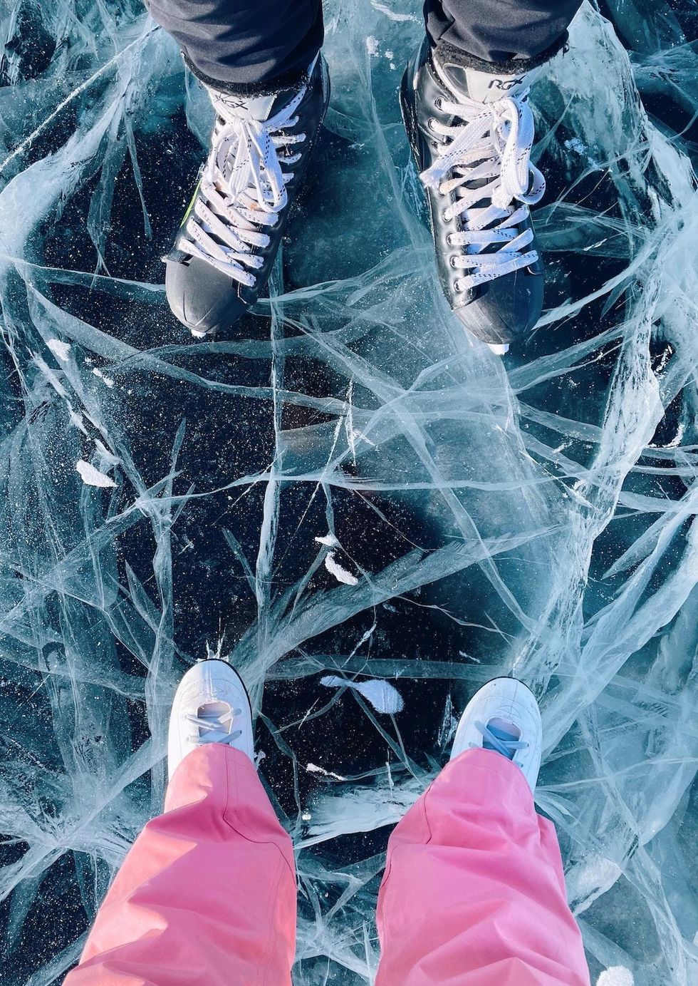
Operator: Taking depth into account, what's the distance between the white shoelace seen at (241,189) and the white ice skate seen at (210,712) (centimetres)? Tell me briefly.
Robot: 48.1cm
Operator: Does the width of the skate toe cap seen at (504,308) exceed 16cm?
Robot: no
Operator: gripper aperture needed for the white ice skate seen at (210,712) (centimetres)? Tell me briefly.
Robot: Around 8.2cm across.
